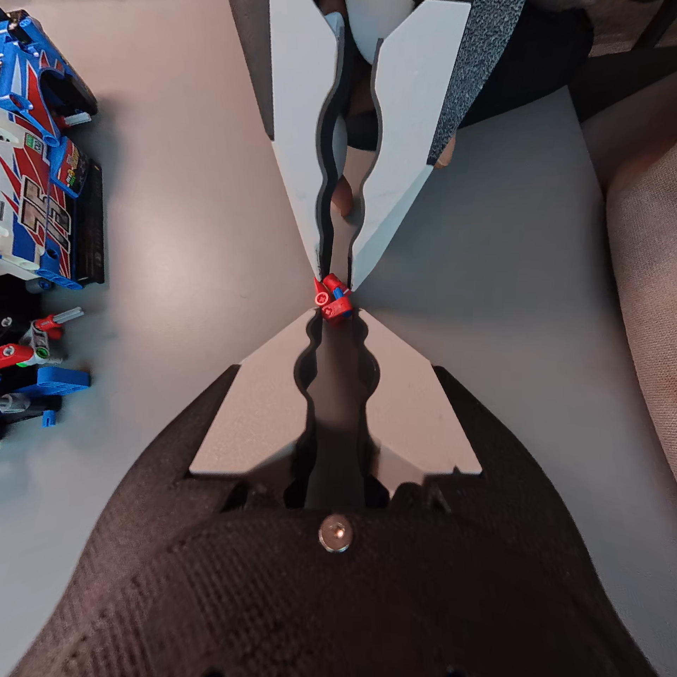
| depth order the beige cushion near [645, 274] vs the table near [183, 256] - farther | The table. |
| 3D dist the loose subassembly near [36, 351] to the table near [183, 256] | 0.09 metres. |
| the surface at [651, 152] depth | 0.15 metres. |
| real distance the beige cushion near [645, 274] to the blue pin near [339, 292] | 0.14 metres. |
